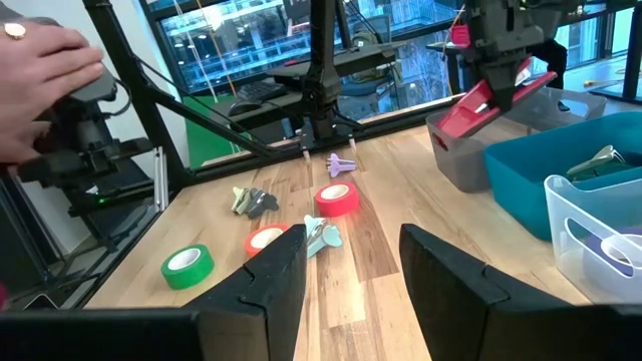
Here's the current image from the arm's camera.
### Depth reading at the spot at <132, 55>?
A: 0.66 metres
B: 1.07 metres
A

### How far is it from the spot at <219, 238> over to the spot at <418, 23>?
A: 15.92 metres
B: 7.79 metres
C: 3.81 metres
C

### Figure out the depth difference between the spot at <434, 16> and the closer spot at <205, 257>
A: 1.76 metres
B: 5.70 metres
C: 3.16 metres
C

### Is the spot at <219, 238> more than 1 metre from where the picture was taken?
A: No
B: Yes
A

